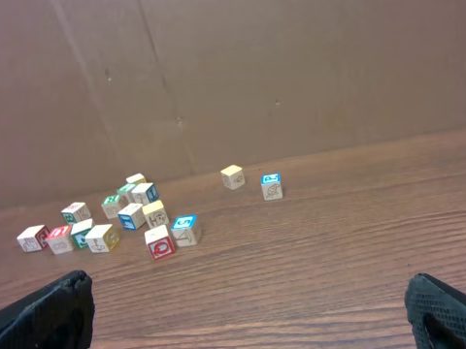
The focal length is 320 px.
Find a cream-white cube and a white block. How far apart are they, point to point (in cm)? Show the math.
Cream-white cube: at (233, 177), depth ≈ 54.0 cm
White block: at (272, 179), depth ≈ 48.1 cm
Offset in the image plane ≈ 6.4 cm
Depth offset = 54.0 - 48.1 = 5.9 cm
Total distance = sqrt(offset in the image plane^2 + depth offset^2) = sqrt(6.4^2 + 5.9^2) = 8.7 cm
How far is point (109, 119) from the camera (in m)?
0.604
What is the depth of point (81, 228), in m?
0.477
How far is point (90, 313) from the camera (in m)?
0.094
